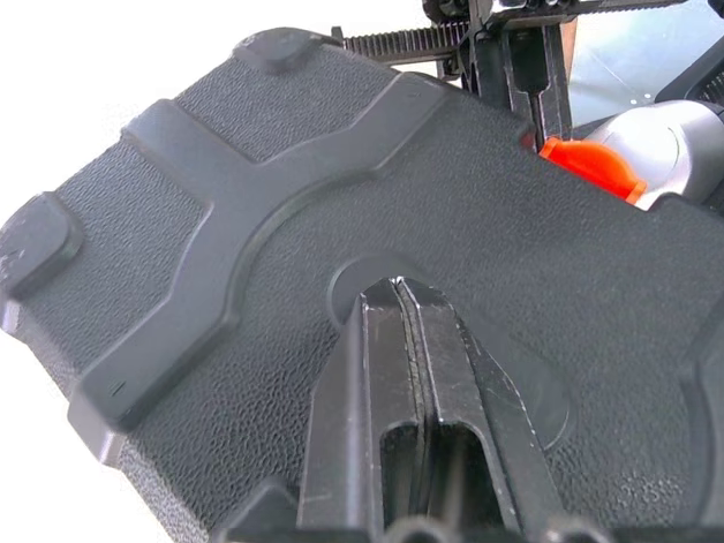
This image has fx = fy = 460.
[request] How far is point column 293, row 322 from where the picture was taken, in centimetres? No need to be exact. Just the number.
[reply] 10
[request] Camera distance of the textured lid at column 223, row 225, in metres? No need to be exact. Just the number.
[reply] 0.11
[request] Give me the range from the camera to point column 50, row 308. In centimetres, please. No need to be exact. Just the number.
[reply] 11
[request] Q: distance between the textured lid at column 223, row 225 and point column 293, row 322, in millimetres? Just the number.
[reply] 30
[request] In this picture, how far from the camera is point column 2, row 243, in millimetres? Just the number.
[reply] 114
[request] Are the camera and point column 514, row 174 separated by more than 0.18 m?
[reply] No
